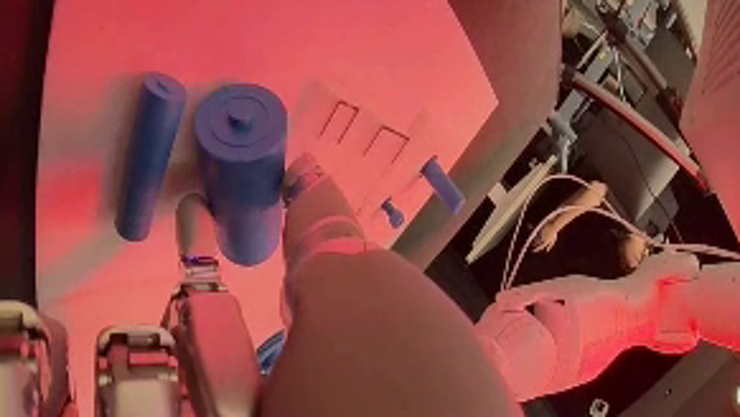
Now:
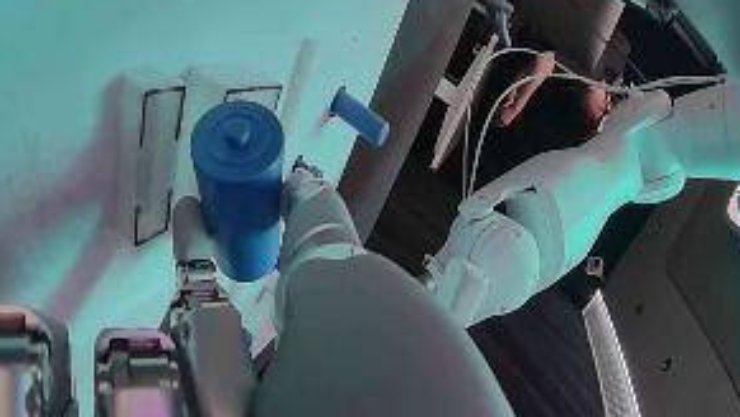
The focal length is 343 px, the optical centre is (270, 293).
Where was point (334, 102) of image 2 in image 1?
[425, 166]
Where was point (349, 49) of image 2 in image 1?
[446, 127]
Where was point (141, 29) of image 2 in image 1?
[340, 50]
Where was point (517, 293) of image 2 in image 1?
[531, 385]
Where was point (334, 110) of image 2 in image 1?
[423, 173]
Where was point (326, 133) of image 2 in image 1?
[413, 190]
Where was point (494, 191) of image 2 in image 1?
[528, 293]
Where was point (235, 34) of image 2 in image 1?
[386, 83]
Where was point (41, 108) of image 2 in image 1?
[267, 67]
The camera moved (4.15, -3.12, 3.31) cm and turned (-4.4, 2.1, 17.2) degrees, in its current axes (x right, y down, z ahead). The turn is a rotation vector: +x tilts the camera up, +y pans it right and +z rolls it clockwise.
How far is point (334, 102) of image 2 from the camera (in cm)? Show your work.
In image 1: (425, 166)
Lens distortion: too large to triangulate
Depth ≈ 23.4 cm
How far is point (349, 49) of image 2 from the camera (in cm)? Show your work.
In image 1: (446, 127)
Lens distortion: too large to triangulate
Depth ≈ 22.2 cm
